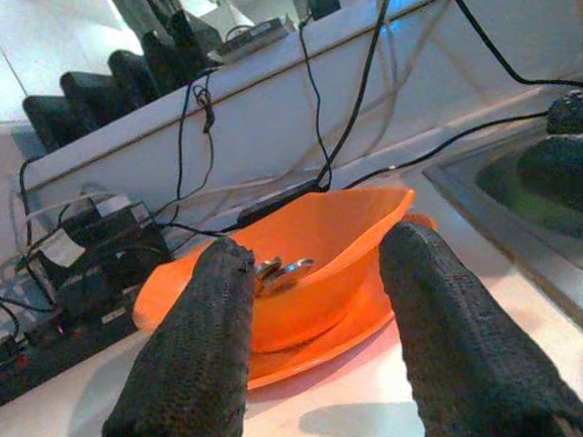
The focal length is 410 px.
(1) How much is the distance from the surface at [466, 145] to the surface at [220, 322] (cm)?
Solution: 57 cm
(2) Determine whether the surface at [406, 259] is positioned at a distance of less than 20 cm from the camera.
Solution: yep
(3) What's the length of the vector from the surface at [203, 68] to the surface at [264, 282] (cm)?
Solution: 55 cm
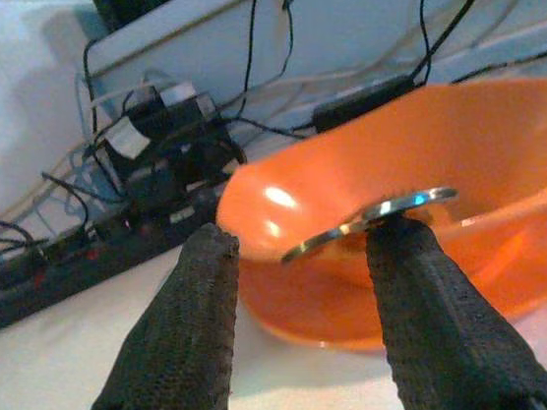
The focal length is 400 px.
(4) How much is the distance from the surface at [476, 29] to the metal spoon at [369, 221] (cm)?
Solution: 49 cm
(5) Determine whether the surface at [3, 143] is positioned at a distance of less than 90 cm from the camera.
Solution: yep
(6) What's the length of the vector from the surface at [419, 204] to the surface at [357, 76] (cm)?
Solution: 49 cm
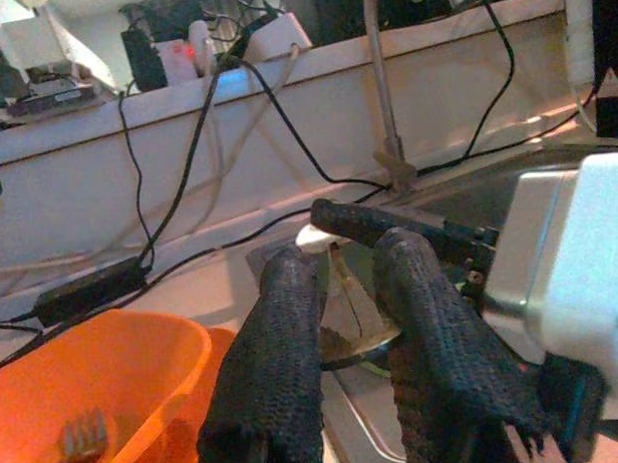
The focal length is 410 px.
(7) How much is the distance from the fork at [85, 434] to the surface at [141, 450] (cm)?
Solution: 13 cm
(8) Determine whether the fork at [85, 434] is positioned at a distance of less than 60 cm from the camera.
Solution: yep
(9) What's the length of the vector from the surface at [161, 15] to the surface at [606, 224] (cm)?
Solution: 62 cm
